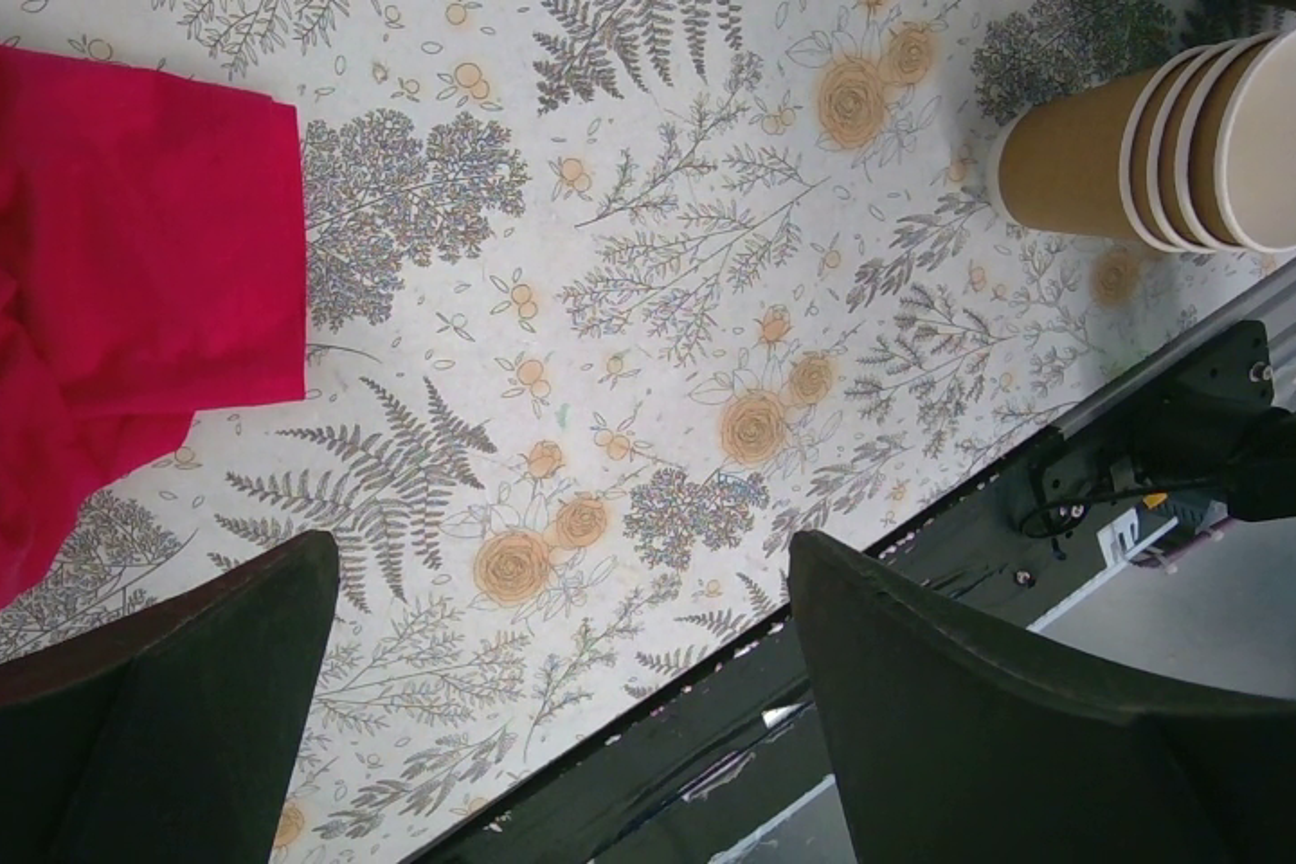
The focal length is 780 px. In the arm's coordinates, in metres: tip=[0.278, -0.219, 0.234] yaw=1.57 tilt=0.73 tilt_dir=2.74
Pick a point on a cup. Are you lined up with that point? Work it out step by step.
Cup: at (1260, 184)
Spot straight below the gripper: (413, 383)
Error right in the image ≈ 0.327 m
Error up in the image ≈ 0.088 m
Image right, in the arm's axes = (cos(yaw), sin(yaw)) = (cos(1.57), sin(1.57)) = (0.001, 1.000)
Image up, in the arm's axes = (-sin(yaw), cos(yaw)) = (-1.000, 0.001)
Move = error right × image right + error up × image up = 0.327 × (0.001, 1.000) + 0.088 × (-1.000, 0.001) = (-0.088, 0.327) m
New position = tip + move = (0.278, -0.219) + (-0.088, 0.327) = (0.190, 0.108) m
Distance to move = √((-0.088)² + 0.327²) = 0.339 m
Lined up (within 0.02 m)? 0.339 ≥ 0.02, so no
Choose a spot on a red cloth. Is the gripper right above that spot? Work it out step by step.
Red cloth: at (56, 198)
Spot straight below the gripper: (413, 383)
Error right in the image ≈ -0.128 m
Error up in the image ≈ 0.076 m
Image right, in the arm's axes = (cos(yaw), sin(yaw)) = (cos(1.57), sin(1.57)) = (0.001, 1.000)
Image up, in the arm's axes = (-sin(yaw), cos(yaw)) = (-1.000, 0.001)
Move = error right × image right + error up × image up = -0.128 × (0.001, 1.000) + 0.076 × (-1.000, 0.001) = (-0.076, -0.128) m
New position = tip + move = (0.278, -0.219) + (-0.076, -0.128) = (0.202, -0.347) m
Distance to move = √((-0.076)² + (-0.128)²) = 0.149 m
Lined up (within 0.02 m)? 0.149 ≥ 0.02, so no
